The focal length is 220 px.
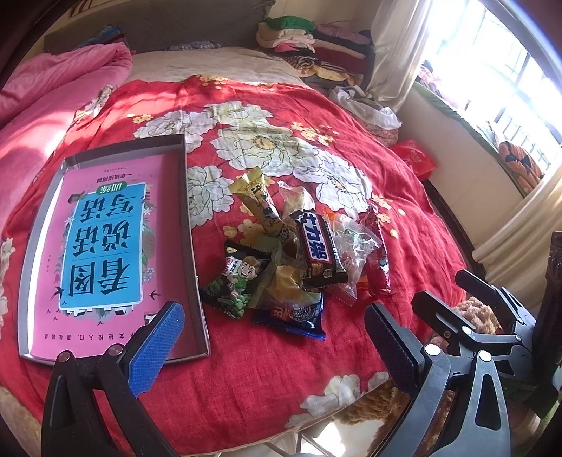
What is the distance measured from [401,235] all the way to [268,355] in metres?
0.259

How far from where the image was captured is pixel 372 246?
0.671 ft

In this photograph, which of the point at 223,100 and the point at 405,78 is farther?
the point at 405,78

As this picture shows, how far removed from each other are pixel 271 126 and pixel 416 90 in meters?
1.631

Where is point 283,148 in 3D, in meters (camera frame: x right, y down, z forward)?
(0.011, -0.157, 0.347)

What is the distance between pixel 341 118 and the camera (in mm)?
510

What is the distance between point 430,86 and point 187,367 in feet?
7.008

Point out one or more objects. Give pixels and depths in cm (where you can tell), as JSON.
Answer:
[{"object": "snack wrappers", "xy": [291, 260], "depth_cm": 19.4}, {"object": "tray", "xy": [187, 246]}]

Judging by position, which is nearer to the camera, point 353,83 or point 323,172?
point 323,172

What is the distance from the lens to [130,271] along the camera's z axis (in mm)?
186

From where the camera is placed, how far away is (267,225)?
0.220m

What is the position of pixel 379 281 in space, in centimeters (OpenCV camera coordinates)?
(11.1, 4.4, 21.3)

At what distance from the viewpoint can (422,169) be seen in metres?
1.205

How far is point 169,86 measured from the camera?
0.461 meters

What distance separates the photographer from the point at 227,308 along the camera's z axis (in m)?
0.185

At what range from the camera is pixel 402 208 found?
34.6cm

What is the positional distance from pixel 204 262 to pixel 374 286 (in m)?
0.184

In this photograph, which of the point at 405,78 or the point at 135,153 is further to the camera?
the point at 405,78
